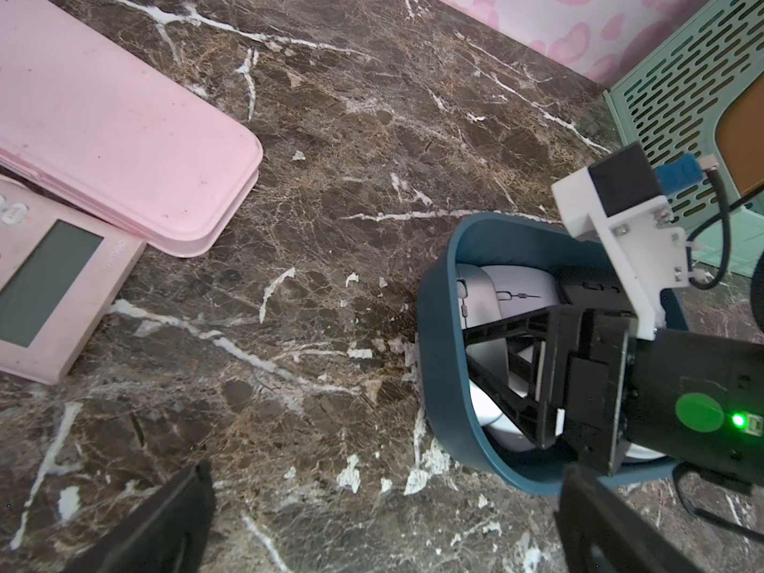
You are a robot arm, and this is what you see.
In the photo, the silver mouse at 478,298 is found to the right of the gripper.
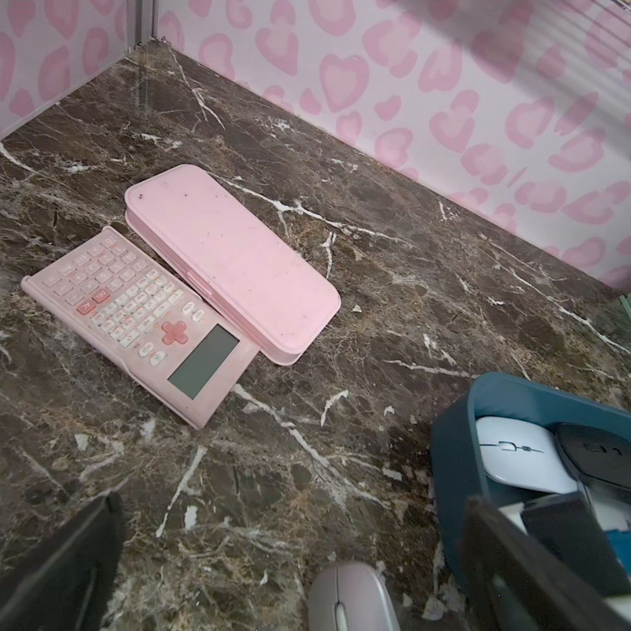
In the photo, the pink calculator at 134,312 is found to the left of the gripper.
